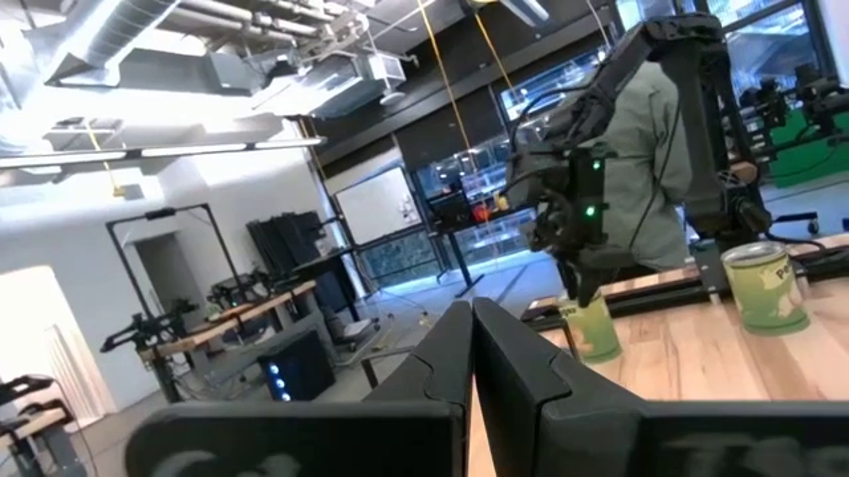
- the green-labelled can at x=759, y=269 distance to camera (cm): 51.0
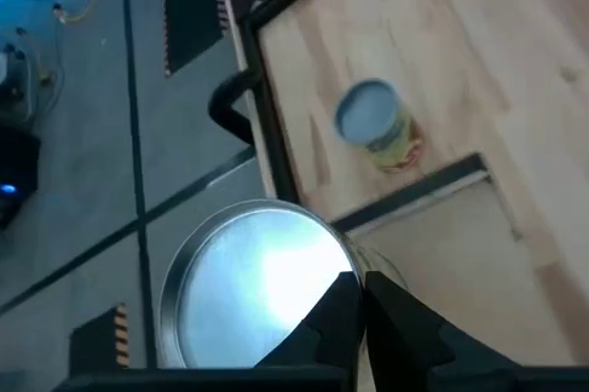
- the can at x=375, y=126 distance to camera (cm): 35.2
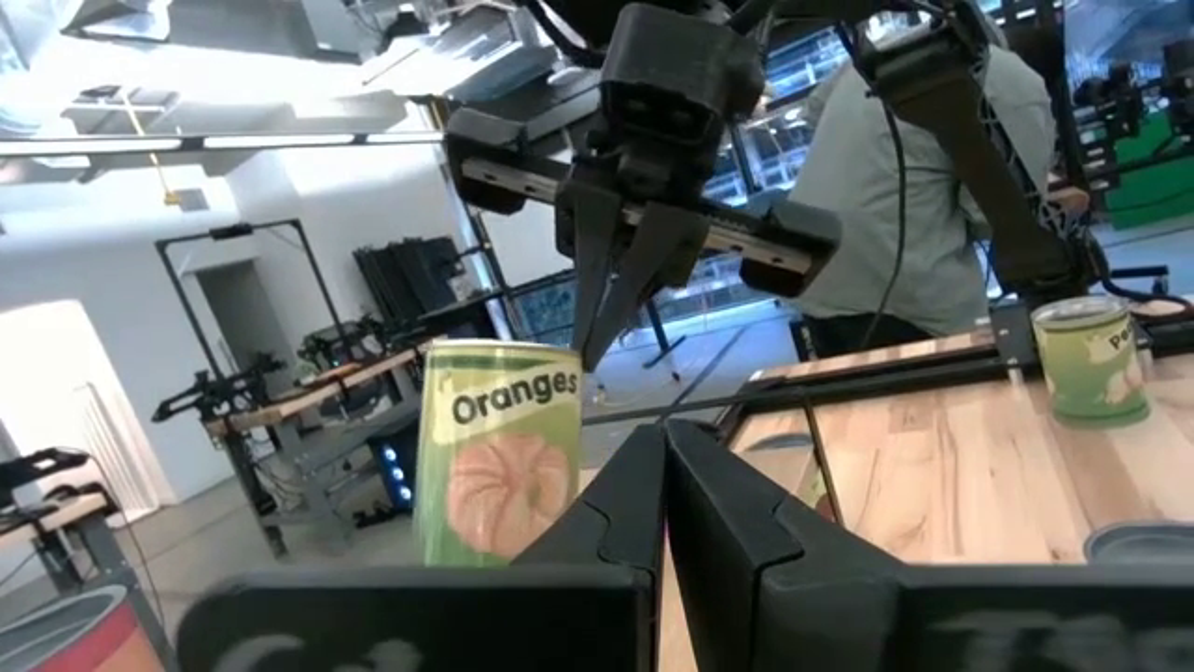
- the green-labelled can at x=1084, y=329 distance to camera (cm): 50.0
